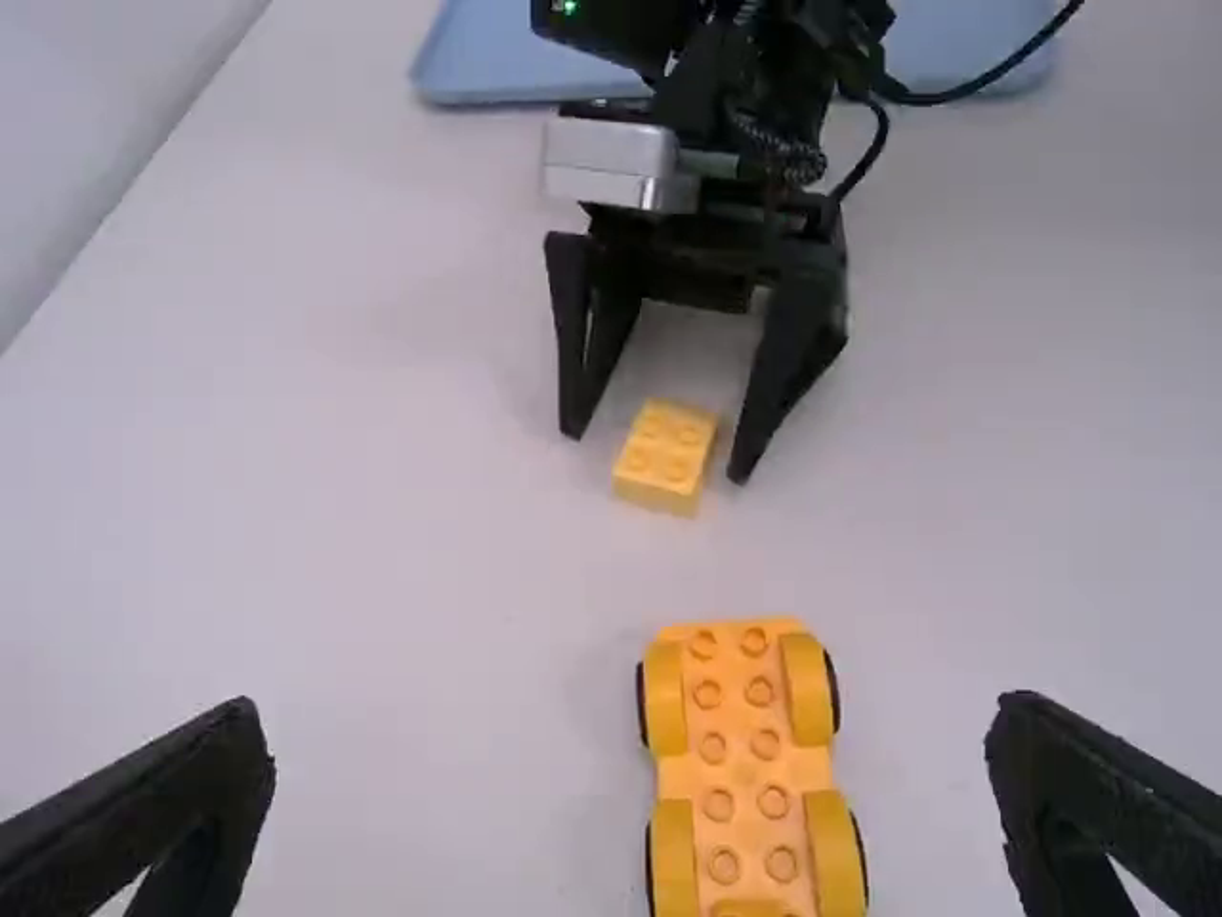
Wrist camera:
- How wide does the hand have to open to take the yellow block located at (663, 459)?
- approx. 0.032 m
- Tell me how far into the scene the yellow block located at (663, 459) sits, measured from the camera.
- approx. 0.286 m
